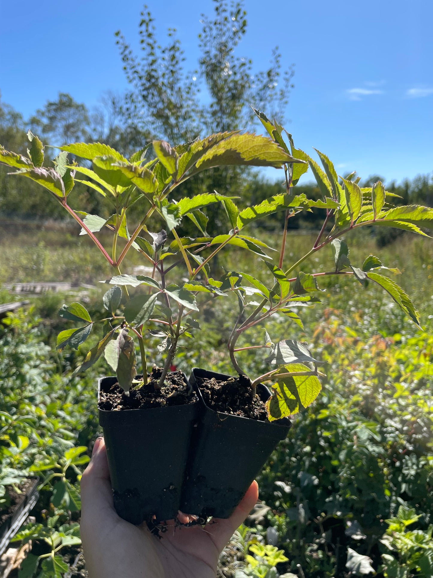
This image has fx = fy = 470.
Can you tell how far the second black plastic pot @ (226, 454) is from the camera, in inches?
~12.1 inches
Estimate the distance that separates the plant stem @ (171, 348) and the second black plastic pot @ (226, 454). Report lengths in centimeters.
~8.1 centimeters
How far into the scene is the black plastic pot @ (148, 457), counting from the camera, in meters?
~0.300 meters
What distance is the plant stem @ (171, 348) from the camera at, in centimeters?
~29.1 centimeters
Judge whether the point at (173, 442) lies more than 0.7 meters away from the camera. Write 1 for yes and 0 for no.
0
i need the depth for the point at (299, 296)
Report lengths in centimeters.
~28.7 centimeters
